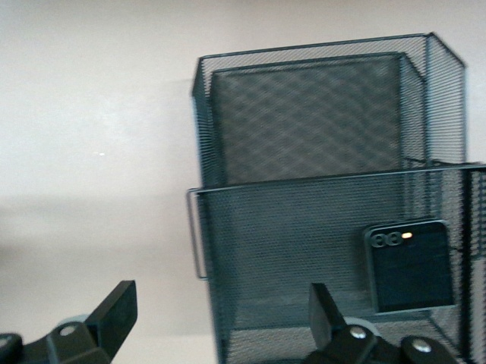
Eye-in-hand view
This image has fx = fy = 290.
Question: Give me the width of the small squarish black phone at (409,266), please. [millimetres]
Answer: 72 mm

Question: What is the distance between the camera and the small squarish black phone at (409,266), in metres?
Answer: 0.261 m

